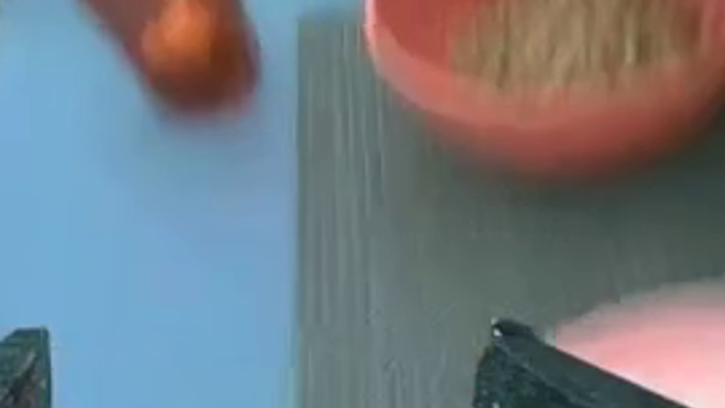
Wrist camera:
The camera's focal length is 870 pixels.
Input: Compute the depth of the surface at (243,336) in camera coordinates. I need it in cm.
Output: I'd say 38 centimetres.
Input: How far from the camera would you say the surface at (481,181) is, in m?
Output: 0.40 metres or so.
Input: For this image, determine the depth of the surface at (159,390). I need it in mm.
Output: About 368 millimetres from the camera.
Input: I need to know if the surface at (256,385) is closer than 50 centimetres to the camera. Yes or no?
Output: Yes.
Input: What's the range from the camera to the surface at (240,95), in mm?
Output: It's about 470 millimetres away.
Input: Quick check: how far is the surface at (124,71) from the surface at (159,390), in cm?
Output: Estimated: 23 centimetres.
